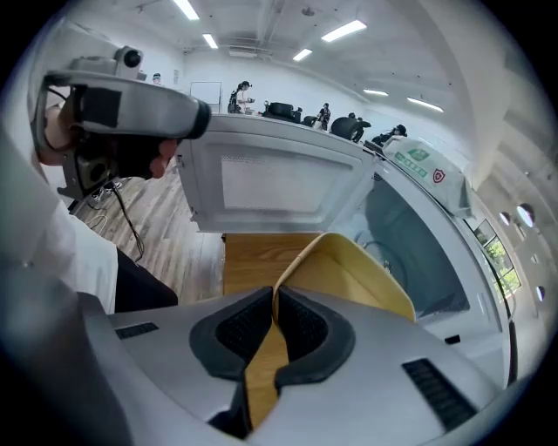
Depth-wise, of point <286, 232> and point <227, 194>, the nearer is point <227, 194>.
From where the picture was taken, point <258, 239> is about 32.5 cm away.
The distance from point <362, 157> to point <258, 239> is 28.7 cm.
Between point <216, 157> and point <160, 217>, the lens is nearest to point <216, 157>.
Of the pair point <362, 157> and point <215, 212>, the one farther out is point <215, 212>.
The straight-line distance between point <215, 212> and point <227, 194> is 5.1 cm.
